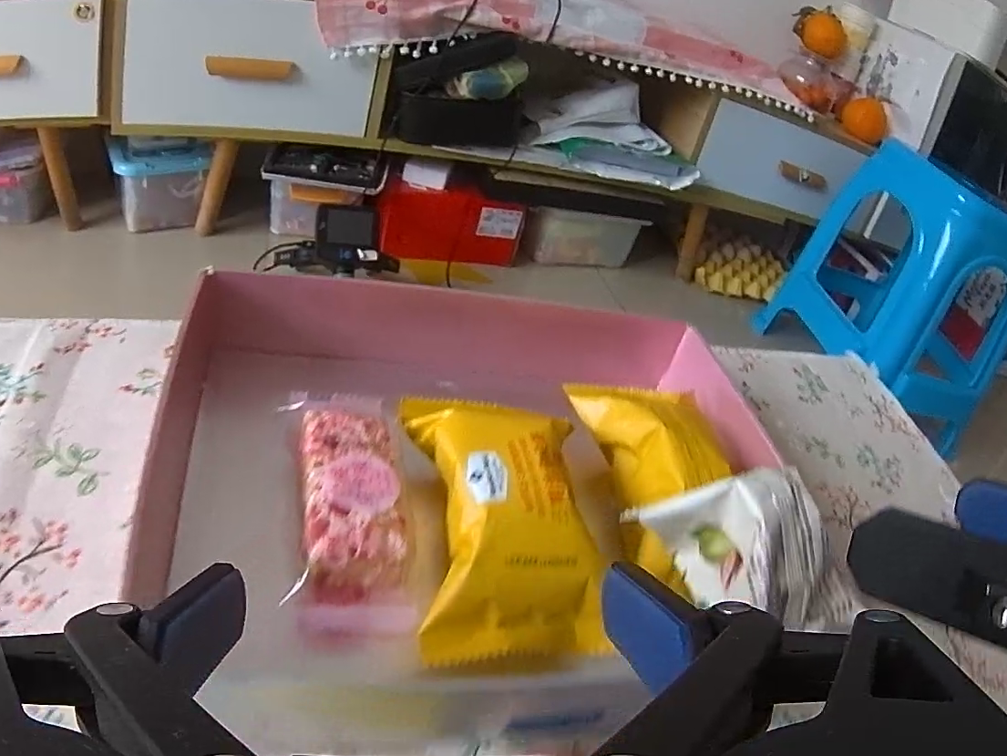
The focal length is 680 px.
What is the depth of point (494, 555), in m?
0.21
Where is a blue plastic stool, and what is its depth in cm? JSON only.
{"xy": [962, 233], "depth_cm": 74.8}
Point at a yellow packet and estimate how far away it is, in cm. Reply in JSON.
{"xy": [522, 551], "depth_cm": 20.8}
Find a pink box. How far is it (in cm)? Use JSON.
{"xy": [264, 341], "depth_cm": 31.2}
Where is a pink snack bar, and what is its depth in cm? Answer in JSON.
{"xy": [355, 530], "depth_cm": 21.9}
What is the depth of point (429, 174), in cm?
101.6
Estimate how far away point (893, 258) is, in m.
1.20
